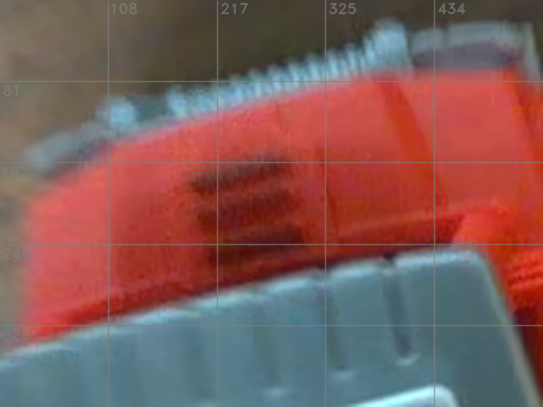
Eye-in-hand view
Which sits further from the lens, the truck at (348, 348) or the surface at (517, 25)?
Between the surface at (517, 25) and the truck at (348, 348), the greater distance from the camera belongs to the surface at (517, 25).
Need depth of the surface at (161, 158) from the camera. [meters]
The distance between the lens and the surface at (161, 158) is 0.079 m.
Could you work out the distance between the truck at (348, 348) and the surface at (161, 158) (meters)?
Between the truck at (348, 348) and the surface at (161, 158), the distance is 0.027 m.
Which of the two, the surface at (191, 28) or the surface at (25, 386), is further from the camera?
Of the two, the surface at (191, 28) and the surface at (25, 386), the farther is the surface at (191, 28).
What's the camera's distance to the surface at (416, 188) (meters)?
Seen from the camera, the surface at (416, 188) lies at a depth of 0.073 m.
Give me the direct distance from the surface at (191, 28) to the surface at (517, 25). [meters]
Going straight from the surface at (191, 28) to the surface at (517, 25) covers 0.042 m.
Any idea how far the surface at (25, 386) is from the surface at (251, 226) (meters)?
The segment joining the surface at (25, 386) and the surface at (251, 226) has a length of 0.021 m.
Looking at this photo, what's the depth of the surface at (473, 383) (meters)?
The z-distance from the camera to the surface at (473, 383) is 0.058 m.
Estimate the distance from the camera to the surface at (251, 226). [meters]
Seen from the camera, the surface at (251, 226) lies at a depth of 0.075 m.
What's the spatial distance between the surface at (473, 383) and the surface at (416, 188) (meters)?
Between the surface at (473, 383) and the surface at (416, 188), the distance is 0.020 m.
